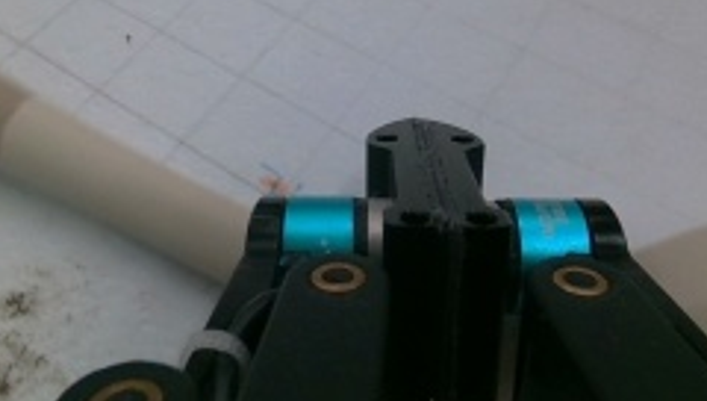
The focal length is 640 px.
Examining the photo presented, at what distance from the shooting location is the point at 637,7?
0.139 m

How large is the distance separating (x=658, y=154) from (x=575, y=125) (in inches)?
0.63

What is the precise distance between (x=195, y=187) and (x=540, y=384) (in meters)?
0.074

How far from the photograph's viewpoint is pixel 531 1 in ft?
0.458

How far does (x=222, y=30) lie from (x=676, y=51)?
0.097 metres

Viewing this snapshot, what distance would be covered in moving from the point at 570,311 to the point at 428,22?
0.090 metres

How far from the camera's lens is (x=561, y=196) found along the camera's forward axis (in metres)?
0.116

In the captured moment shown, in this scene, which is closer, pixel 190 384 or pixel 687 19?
pixel 190 384

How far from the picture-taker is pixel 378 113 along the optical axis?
0.125 metres

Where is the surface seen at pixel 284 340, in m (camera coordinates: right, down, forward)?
(-0.006, 0.012, 0.058)

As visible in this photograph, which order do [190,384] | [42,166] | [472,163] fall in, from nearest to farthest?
1. [190,384]
2. [472,163]
3. [42,166]

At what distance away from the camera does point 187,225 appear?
10.8cm

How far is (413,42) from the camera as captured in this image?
0.134 metres

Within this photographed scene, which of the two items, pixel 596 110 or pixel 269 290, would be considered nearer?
pixel 269 290

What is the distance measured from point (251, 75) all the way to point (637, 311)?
9.2 centimetres

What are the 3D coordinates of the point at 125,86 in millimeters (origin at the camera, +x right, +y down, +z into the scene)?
(-47, -23, 129)

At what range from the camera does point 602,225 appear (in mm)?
75

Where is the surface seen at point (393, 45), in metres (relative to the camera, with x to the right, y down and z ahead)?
(0.009, -0.033, 0.134)

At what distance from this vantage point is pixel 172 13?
0.139 metres

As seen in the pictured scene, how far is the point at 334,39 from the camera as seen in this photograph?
0.135 m

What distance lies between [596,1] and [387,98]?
0.055 m

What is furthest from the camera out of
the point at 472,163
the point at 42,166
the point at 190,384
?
the point at 42,166

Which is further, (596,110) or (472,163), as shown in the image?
(596,110)
